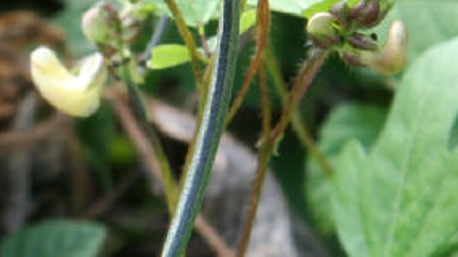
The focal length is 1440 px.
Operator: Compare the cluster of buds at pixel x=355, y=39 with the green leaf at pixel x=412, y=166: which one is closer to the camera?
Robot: the cluster of buds
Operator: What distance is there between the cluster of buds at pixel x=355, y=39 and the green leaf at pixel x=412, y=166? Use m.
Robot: 0.041 m
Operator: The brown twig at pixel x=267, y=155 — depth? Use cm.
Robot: 23.0 cm
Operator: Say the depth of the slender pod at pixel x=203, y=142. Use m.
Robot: 0.205 m
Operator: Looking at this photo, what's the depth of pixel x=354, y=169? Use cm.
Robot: 25.4 cm
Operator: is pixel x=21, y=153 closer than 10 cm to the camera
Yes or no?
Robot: no
